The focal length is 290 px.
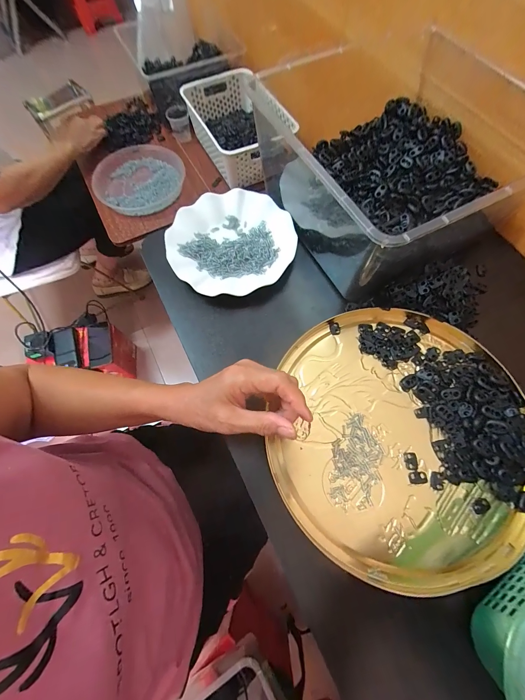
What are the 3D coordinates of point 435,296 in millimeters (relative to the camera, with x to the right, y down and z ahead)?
(221, -69, 368)

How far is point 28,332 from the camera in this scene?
39.94 inches

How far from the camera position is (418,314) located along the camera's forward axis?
1.258ft

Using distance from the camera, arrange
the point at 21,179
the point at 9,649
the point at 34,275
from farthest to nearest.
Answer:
1. the point at 34,275
2. the point at 21,179
3. the point at 9,649

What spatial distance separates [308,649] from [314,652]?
0.067 feet

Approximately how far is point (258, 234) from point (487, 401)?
14.43 inches

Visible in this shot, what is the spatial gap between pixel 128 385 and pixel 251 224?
11.78 inches

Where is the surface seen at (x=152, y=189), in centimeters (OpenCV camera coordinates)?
(-30.2, -44.1, 78.9)

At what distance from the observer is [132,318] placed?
1.28 metres

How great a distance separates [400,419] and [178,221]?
408 mm

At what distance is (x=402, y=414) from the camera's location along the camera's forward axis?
0.34m

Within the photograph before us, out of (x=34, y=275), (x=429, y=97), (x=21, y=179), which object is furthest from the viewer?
(x=34, y=275)

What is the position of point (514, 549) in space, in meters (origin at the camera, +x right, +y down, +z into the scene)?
(0.249, 0.197, 0.284)

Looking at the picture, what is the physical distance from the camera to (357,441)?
0.33m

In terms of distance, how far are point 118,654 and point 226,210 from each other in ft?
1.66

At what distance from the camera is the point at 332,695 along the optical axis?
0.82 metres

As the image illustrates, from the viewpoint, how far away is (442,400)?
0.33 meters

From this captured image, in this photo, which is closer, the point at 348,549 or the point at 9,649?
the point at 9,649

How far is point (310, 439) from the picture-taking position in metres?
0.33

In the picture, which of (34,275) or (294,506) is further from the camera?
(34,275)

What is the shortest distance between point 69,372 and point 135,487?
16.4 centimetres

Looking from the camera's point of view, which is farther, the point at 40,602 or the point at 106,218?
the point at 106,218

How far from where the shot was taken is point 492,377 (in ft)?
1.11
